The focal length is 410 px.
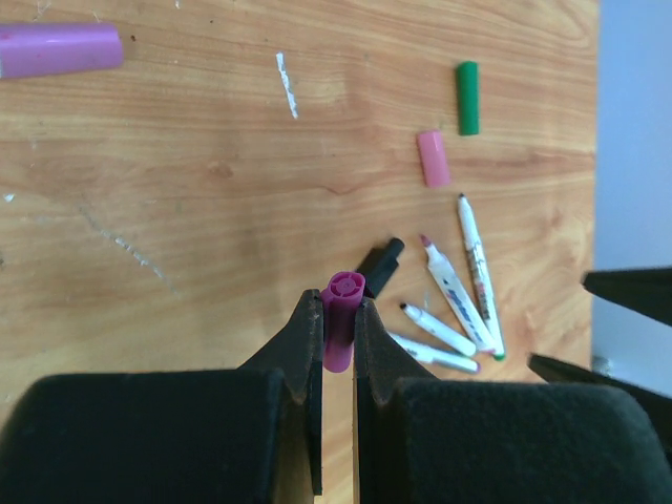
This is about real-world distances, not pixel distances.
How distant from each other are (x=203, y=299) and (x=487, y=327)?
0.671 ft

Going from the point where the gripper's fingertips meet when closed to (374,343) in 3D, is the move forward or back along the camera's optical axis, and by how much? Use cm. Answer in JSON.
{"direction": "back", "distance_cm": 5.1}

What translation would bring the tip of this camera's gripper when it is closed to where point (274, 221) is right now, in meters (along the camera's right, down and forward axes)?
(-0.027, -0.033, 0.021)

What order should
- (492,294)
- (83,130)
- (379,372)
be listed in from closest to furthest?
(379,372)
(83,130)
(492,294)

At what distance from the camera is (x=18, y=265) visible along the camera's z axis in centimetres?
11.5

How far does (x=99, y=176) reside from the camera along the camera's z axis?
12.7cm

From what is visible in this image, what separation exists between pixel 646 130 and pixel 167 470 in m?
0.535

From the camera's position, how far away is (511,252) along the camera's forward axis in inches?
12.27

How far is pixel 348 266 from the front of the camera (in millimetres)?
200

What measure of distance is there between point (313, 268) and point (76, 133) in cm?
10.2

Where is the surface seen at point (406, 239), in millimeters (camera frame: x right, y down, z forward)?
(35, -9, 227)

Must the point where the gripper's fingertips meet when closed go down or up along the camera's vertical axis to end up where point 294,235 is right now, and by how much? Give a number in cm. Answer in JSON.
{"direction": "up", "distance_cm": 2.7}

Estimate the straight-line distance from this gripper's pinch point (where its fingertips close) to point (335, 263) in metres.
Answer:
0.047

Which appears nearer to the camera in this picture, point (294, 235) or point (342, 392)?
point (294, 235)

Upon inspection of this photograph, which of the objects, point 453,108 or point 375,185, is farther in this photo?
point 453,108

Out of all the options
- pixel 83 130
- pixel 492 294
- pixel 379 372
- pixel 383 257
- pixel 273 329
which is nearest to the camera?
pixel 379 372

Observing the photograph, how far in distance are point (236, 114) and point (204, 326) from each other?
8.1 cm

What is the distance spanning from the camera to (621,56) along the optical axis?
427 mm

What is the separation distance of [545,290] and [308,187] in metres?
0.270

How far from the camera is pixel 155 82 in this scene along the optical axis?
0.443 feet

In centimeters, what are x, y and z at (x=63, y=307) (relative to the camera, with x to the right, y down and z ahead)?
(-8.5, 1.6, 12.3)

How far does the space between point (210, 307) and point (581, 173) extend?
1.252ft

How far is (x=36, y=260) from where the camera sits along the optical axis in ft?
0.386

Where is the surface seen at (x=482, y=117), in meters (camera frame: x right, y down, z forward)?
(0.092, -0.091, 0.269)

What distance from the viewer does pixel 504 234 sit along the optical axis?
30.1 centimetres

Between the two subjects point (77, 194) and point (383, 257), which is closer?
point (77, 194)

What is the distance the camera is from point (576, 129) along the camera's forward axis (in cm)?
37.8
